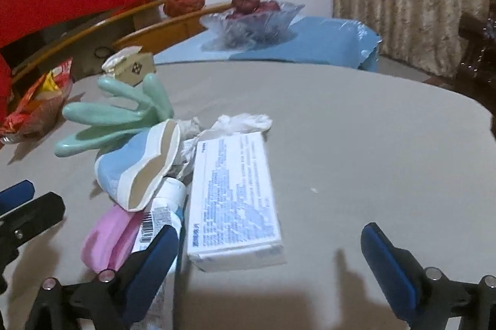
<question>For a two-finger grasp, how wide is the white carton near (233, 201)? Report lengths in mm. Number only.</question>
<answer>56</answer>
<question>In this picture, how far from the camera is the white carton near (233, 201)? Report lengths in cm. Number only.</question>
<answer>14.5</answer>
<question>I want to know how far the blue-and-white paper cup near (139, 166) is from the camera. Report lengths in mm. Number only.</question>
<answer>160</answer>
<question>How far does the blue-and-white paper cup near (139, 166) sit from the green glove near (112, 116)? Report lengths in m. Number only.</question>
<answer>0.055</answer>
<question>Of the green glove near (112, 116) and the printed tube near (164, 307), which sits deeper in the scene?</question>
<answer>green glove</answer>
